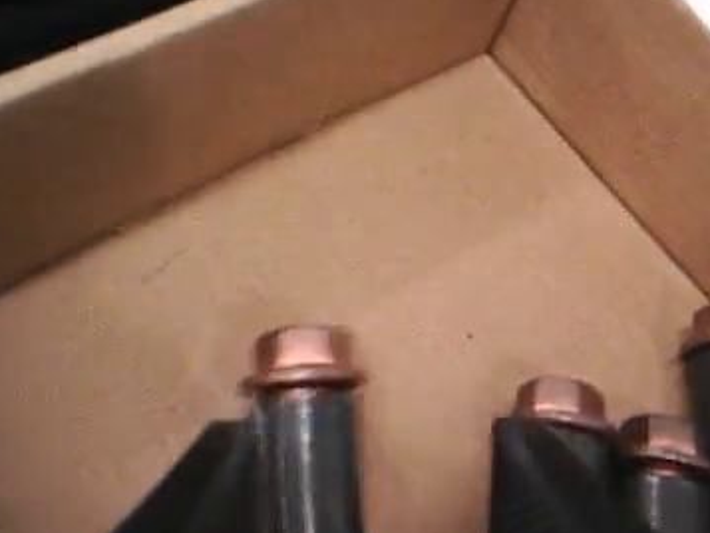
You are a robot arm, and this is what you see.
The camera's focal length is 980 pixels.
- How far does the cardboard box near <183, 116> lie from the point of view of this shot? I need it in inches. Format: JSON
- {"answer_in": 6.0}
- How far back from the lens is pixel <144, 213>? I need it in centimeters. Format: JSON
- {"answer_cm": 17.1}
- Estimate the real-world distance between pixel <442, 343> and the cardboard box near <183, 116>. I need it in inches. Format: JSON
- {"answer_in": 2.5}
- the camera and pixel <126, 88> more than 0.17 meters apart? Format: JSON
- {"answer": false}
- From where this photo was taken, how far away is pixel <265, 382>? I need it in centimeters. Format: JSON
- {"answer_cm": 14.8}
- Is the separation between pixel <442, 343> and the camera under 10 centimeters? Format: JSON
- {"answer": false}
